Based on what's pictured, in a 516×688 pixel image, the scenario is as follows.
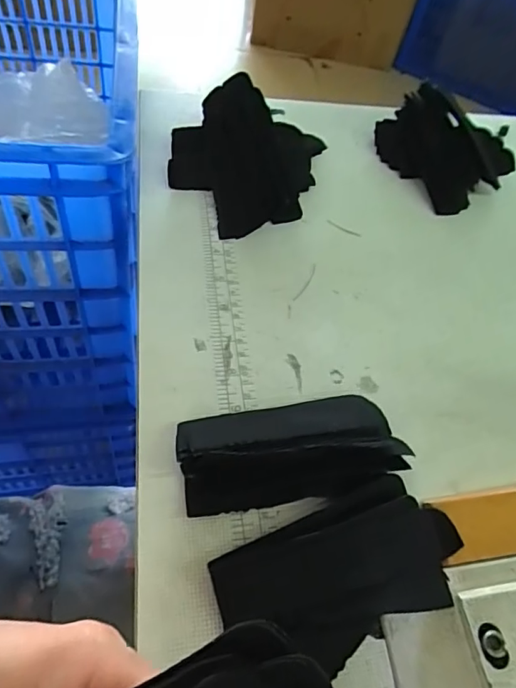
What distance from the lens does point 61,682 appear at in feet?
0.491

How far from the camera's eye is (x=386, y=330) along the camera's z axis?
1.138ft

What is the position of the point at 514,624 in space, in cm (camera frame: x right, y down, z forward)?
(12.0, 13.1, 23.6)

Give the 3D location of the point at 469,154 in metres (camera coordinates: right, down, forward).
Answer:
(0.196, -0.176, 0.456)

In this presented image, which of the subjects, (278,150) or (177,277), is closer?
(177,277)

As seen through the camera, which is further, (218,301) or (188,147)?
(188,147)

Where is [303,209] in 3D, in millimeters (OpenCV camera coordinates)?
(36, -107, 396)

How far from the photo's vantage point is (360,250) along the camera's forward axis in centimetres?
38.6

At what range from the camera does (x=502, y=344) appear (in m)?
0.361

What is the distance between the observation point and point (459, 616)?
0.243 meters

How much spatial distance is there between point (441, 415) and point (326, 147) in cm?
26.3

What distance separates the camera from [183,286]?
0.347 meters

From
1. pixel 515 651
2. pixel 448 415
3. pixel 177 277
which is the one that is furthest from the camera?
pixel 177 277

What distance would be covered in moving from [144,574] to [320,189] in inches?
12.46

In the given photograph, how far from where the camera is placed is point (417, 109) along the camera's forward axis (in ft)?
1.482

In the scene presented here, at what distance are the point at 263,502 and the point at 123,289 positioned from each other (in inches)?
11.02

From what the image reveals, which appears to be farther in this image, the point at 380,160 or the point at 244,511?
the point at 380,160

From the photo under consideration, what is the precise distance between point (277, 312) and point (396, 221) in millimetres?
151

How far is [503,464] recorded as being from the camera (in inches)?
11.77

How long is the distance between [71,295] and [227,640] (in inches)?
15.31

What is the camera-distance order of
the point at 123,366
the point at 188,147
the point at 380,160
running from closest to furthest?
the point at 188,147 < the point at 380,160 < the point at 123,366

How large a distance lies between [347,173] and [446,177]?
0.293ft

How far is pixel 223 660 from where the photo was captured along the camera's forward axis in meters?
0.132
